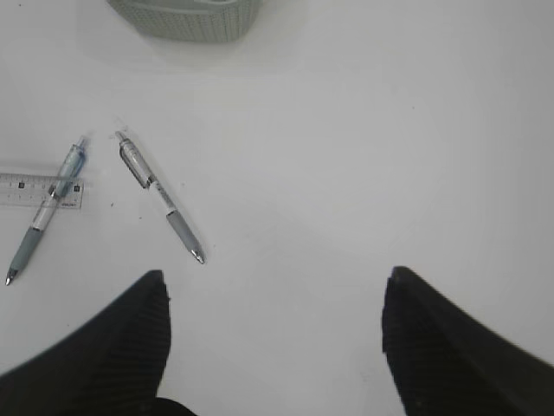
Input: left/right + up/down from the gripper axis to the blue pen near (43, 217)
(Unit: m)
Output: 0.208 m left / 0.112 m down
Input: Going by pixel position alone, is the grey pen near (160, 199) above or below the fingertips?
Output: above
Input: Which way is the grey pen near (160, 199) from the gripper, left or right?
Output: left
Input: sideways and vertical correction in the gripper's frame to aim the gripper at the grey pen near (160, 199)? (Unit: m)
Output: 0.102 m left / 0.099 m down
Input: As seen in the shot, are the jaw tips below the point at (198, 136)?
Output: yes
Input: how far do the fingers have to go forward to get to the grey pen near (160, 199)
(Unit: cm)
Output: 26.4 cm
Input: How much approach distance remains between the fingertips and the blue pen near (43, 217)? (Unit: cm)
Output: 25.5 cm
